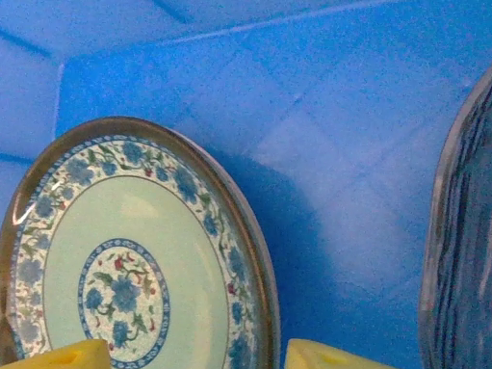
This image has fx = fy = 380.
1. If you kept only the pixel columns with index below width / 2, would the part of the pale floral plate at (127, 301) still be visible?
Yes.
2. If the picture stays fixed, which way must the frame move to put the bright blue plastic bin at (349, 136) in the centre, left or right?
Right.
